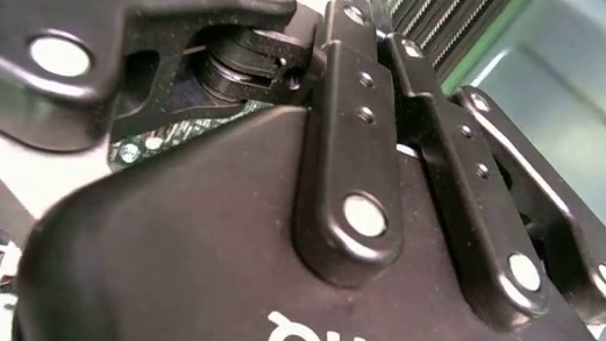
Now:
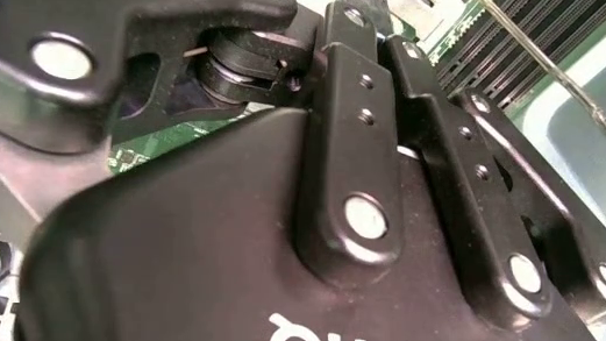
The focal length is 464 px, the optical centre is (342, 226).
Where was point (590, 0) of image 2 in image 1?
out of view
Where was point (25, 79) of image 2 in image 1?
moved
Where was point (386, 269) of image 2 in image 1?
moved
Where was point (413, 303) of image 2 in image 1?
moved
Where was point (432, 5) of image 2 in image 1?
out of view
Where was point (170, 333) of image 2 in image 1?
on the gripper
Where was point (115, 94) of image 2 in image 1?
on the gripper
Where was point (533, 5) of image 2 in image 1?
out of view
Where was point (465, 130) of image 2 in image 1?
on the gripper
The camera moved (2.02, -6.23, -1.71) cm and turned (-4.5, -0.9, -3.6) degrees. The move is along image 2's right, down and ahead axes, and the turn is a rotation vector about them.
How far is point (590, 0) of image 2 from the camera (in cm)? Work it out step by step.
Match in image 1: out of view, so can't triangulate
Depth by eye: about 15.5 cm
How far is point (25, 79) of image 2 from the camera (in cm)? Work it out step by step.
Match in image 1: it moved, so can't triangulate
Depth by eye: about 6.2 cm
